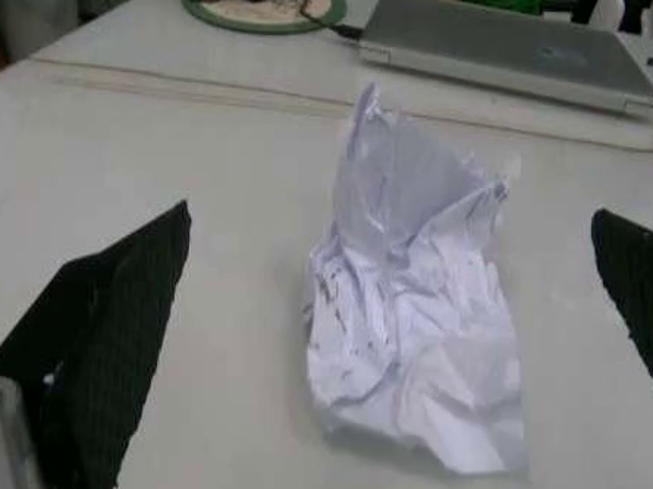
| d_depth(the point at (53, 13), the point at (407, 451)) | 193 centimeters |
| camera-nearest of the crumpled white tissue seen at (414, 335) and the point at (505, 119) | the crumpled white tissue seen at (414, 335) |
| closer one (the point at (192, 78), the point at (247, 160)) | the point at (247, 160) |
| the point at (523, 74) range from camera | 46 centimeters |
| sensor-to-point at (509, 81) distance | 47 centimeters |
